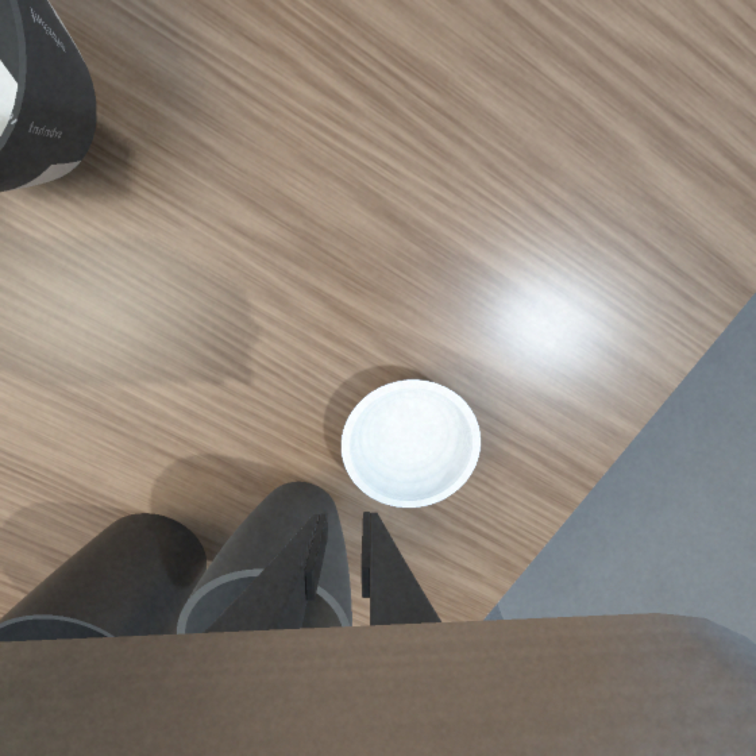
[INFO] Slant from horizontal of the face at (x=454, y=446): 48°
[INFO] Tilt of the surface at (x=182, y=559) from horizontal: 85°
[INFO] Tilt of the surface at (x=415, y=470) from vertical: 48°
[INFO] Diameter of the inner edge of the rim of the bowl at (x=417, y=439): 0.076 m
